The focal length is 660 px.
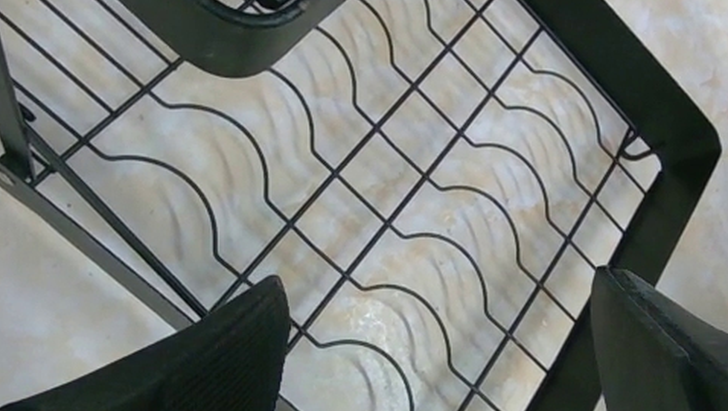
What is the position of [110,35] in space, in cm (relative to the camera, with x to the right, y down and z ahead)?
(-12.2, -8.3, 33.7)

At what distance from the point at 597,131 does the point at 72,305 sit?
0.330 metres

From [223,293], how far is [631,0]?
36.7 cm

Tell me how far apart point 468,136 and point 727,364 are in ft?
1.046

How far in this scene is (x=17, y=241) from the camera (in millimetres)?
304

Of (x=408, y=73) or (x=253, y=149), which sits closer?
(x=253, y=149)

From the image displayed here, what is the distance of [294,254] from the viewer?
0.344m

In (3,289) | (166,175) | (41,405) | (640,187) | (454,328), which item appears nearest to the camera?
(41,405)

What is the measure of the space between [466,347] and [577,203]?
0.126 meters

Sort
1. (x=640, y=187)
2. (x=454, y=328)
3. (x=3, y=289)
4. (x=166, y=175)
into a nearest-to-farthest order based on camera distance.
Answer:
(x=3, y=289) → (x=166, y=175) → (x=454, y=328) → (x=640, y=187)

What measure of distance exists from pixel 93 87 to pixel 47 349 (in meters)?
0.121

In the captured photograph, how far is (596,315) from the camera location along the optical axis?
14.2 centimetres

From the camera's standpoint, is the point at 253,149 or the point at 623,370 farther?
the point at 253,149

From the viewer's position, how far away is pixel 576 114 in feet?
1.422

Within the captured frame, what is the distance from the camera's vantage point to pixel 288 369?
0.330 meters

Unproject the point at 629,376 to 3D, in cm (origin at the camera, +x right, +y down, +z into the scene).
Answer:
(4.9, 3.2, 11.6)

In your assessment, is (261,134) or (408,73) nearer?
(261,134)

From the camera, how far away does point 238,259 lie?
0.334 metres

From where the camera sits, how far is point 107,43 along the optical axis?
1.101 feet

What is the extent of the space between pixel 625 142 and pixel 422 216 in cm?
16.6

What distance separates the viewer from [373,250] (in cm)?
35.9

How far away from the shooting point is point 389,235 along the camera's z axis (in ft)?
1.198

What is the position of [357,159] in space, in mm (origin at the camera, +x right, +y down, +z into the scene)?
(-3, -26, 368)
